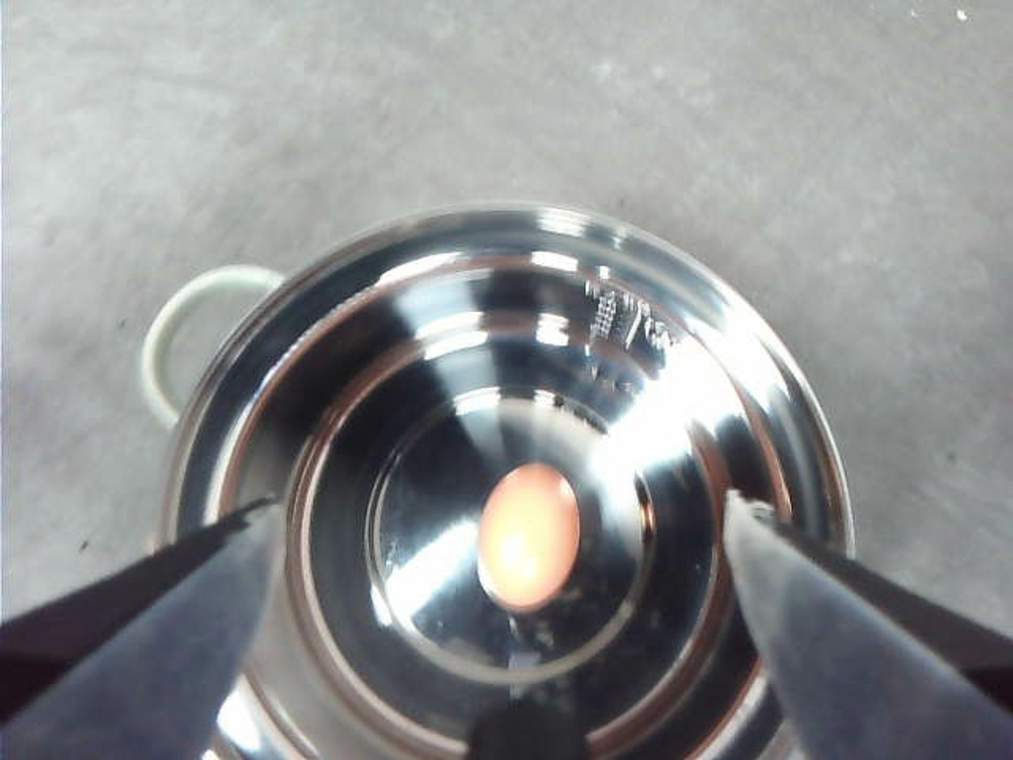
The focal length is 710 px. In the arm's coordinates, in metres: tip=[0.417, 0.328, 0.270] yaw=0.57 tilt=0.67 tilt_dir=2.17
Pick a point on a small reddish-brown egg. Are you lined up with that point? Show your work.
Small reddish-brown egg: at (529, 535)
Going straight down, the gripper lands at: (522, 563)
Error right in the image ≈ 0.003 m
Error up in the image ≈ 0.012 m
Image right, in the arm's axes = (cos(yaw), sin(yaw)) = (cos(0.57), sin(0.57)) = (0.842, 0.540)
Image up, in the arm's axes = (-sin(yaw), cos(yaw)) = (-0.540, 0.842)
Move = error right · image right + error up · image up = 0.003 · (0.842, 0.540) + 0.012 · (-0.540, 0.842) = (-0.004, 0.012) m
Goal = tip + move = (0.417, 0.328) + (-0.004, 0.012) = (0.413, 0.340) m
Length of the move = √((-0.004)² + 0.012²) = 0.013 m
Lined up (within 0.02 m)? 0.013 < 0.02, so yes
